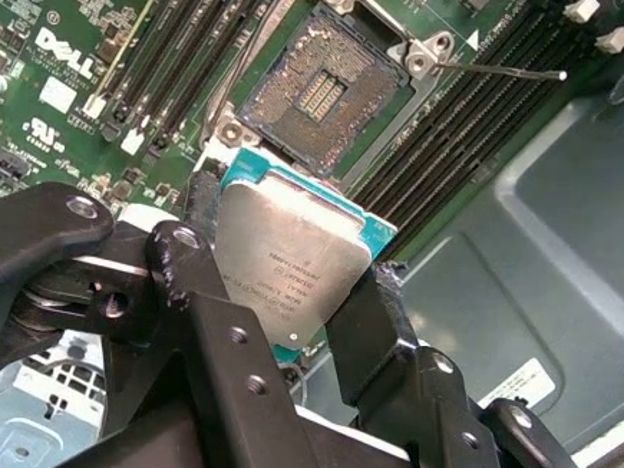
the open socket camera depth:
24.5 cm.
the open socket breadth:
6.2 cm.
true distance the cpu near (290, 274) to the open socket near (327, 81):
13.1 cm.
